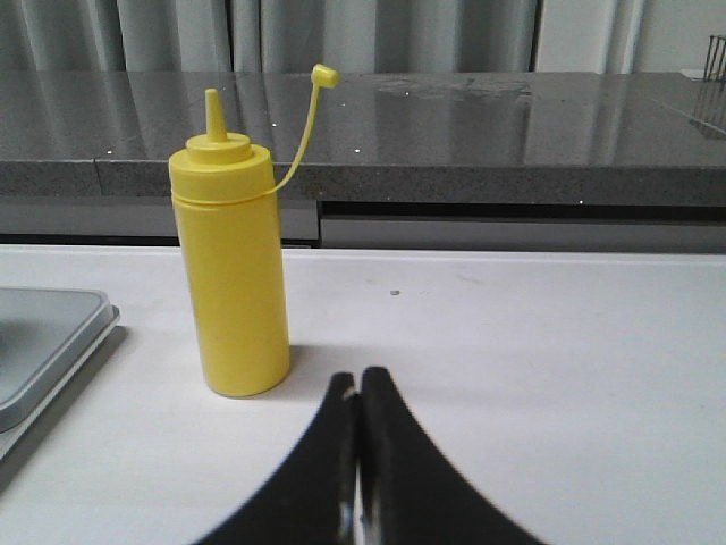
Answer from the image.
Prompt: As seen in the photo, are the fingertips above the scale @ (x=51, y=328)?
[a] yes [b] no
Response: [b]

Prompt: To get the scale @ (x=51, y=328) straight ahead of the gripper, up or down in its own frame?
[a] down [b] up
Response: [a]

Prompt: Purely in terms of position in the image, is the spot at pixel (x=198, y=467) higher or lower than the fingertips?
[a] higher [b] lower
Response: [b]

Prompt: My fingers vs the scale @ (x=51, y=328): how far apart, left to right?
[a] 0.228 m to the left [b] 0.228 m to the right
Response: [a]

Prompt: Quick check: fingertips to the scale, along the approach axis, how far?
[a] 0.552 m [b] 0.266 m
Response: [b]

